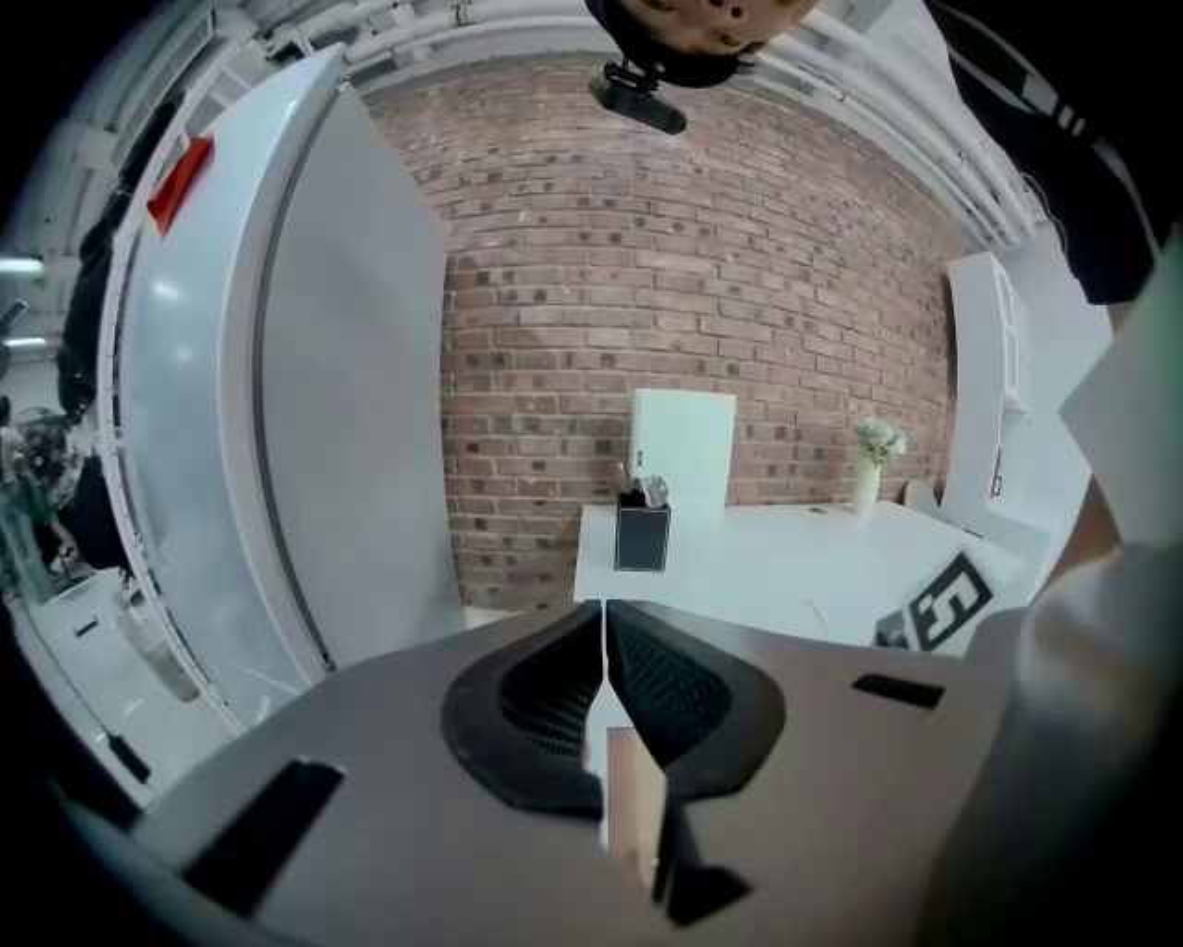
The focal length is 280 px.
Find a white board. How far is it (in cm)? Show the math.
Location: (679, 442)
Endpoints: (677, 524), (684, 391)
Span in the image = sqrt((684 - 677)**2 + (524 - 391)**2) = 133 px
Actual span ~ 30.1 cm
Distance from the camera = focal length * actual span / span in the image = 280 * 30.1 / 133 = 63.4 cm
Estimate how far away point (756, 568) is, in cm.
48.1
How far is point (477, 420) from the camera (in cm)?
70.2
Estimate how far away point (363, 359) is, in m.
0.34
